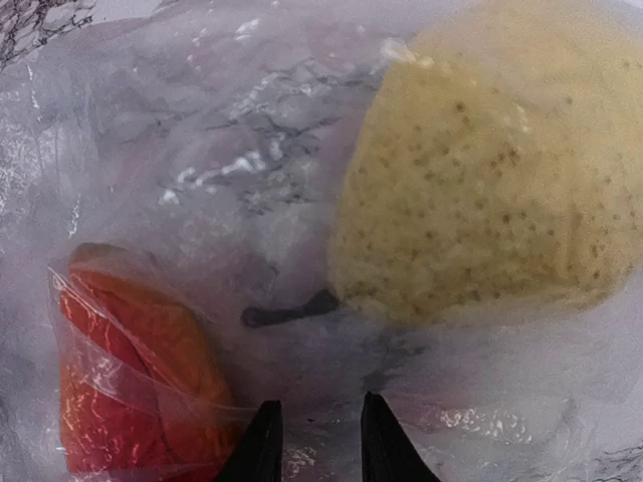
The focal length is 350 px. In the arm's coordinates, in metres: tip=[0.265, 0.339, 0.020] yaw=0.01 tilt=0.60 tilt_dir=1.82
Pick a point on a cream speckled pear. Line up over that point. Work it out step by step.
Cream speckled pear: pixel (494, 186)
Spot straight below the gripper: (325, 402)
Gap right in the picture ≈ 0.056 m
Gap up in the picture ≈ 0.067 m
Picture right, in the arm's axes = (cos(yaw), sin(yaw)) = (cos(0.01), sin(0.01)) = (1.000, 0.010)
Picture up, in the arm's axes = (-sin(yaw), cos(yaw)) = (-0.010, 1.000)
Move = gap right × picture right + gap up × picture up = 0.056 × (1.000, 0.010) + 0.067 × (-0.010, 1.000) = (0.055, 0.068) m
Goal = tip + move = (0.265, 0.339) + (0.055, 0.068) = (0.320, 0.407) m
Distance to move = √(0.055² + 0.068²) = 0.087 m
Lined up to begin with (within 0.02 m)? 0.087 ≥ 0.02, so no
